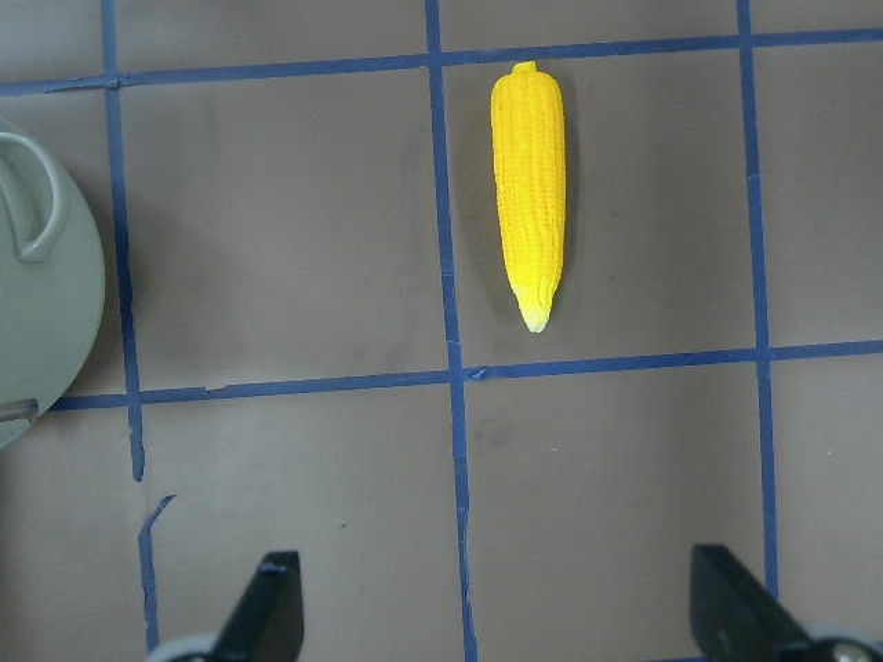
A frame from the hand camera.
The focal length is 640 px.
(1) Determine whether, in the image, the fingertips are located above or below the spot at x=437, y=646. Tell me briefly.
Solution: The fingertips appear above the spot at x=437, y=646 in the image.
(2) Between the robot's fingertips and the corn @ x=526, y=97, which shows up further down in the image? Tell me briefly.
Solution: The robot's fingertips are further down in the image.
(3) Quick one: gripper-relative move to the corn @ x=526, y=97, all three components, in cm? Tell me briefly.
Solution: 4.1 cm to the right, 18.9 cm up and 29.9 cm forward.
